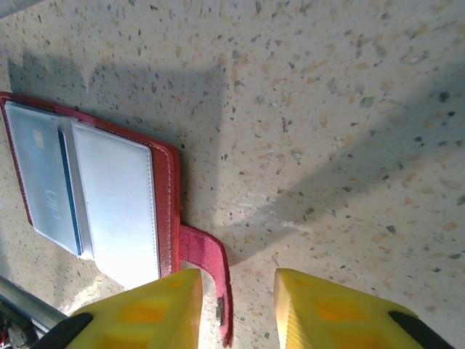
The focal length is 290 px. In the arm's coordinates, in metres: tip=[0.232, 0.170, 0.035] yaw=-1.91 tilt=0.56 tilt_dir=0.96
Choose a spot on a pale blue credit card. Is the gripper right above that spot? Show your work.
Pale blue credit card: at (36, 134)
Where the gripper would land: (271, 245)
Gap right in the image ≈ -0.135 m
Gap up in the image ≈ 0.037 m
Image right, in the arm's axes = (cos(yaw), sin(yaw)) = (cos(-1.91), sin(-1.91)) = (-0.333, -0.943)
Image up, in the arm's axes = (-sin(yaw), cos(yaw)) = (0.943, -0.333)
Move = gap right * image right + gap up * image up = -0.135 * (-0.333, -0.943) + 0.037 * (0.943, -0.333) = (0.080, 0.115) m
New position = tip + move = (0.232, 0.170) + (0.080, 0.115) = (0.312, 0.285) m
Length of the move = sqrt(0.080^2 + 0.115^2) = 0.140 m
Lined up (within 0.02 m)? 0.140 >= 0.02, so no
